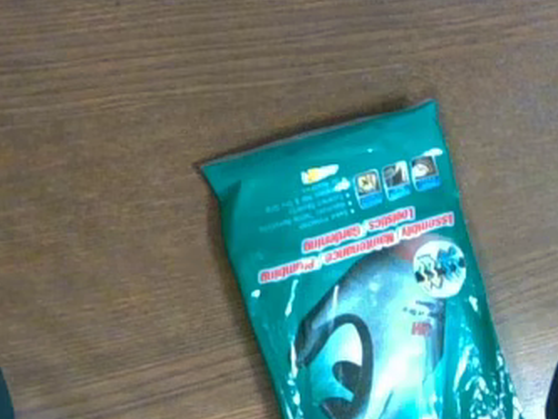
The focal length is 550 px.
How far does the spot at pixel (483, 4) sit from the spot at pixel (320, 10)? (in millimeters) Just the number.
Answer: 107
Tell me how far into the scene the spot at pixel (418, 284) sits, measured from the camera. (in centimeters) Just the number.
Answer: 30.5
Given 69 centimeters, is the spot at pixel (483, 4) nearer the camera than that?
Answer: yep
